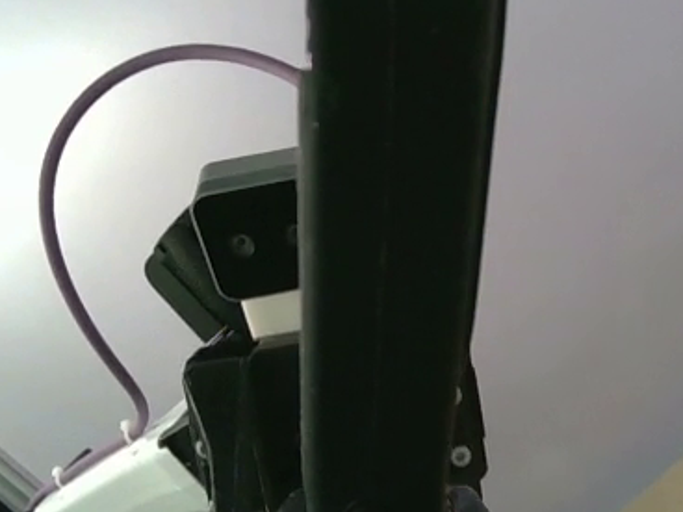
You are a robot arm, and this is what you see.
What's the distance to point x=65, y=82 from the camera position?
A: 769 mm B: 1442 mm C: 410 mm
-> A: 769 mm
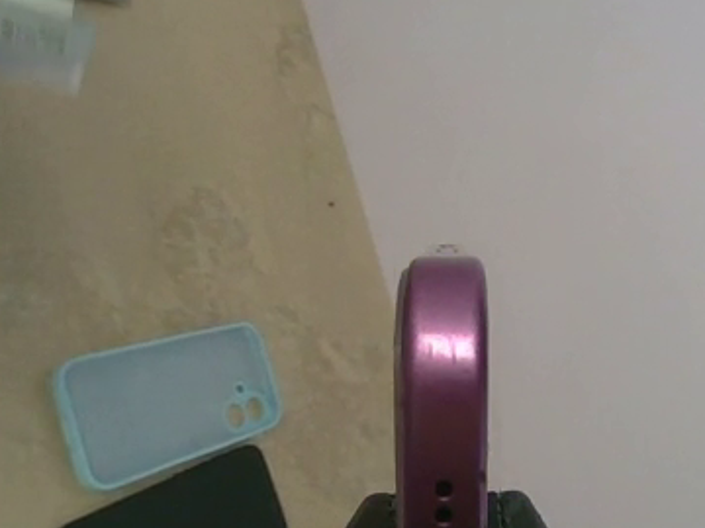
What's the distance to point x=69, y=100 from the camera position?
A: 507 mm B: 351 mm
-> A: 507 mm
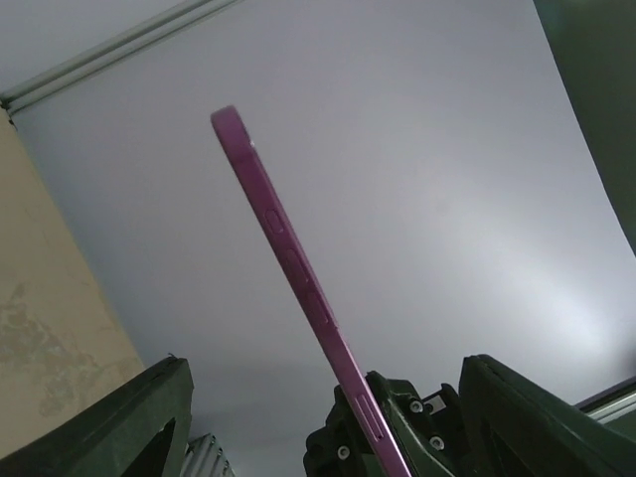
What's the distance to point x=157, y=42 from the camera position?
A: 324 mm B: 1504 mm C: 698 mm D: 151 mm
-> C: 698 mm
